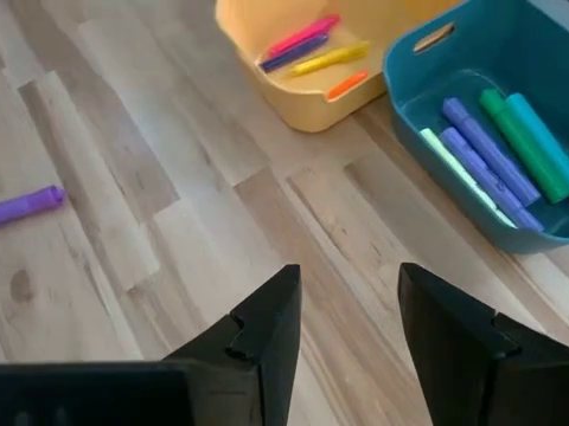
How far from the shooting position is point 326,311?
30.5 cm

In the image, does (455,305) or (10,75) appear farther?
(10,75)

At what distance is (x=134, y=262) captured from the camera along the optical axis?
0.344 metres

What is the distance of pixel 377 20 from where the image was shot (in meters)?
0.410

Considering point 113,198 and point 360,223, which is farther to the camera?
point 113,198

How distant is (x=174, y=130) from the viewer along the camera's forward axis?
1.291ft

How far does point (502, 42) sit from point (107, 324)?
1.391 ft

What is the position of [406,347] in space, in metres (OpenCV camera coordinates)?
(0.093, 0.103, 0.287)

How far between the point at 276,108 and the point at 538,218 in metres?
0.248

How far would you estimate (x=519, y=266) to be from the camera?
29.7 cm

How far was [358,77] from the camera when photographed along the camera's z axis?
0.380 metres

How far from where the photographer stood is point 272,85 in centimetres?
30.4

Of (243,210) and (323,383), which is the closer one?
(323,383)

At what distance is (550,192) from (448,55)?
153 mm

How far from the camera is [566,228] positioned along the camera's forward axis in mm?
296

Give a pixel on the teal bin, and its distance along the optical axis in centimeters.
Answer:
(464, 65), 36.1 centimeters

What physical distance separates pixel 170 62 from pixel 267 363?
0.430 m

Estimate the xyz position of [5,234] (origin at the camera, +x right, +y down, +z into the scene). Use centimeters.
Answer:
(-25.4, 2.0, 37.1)
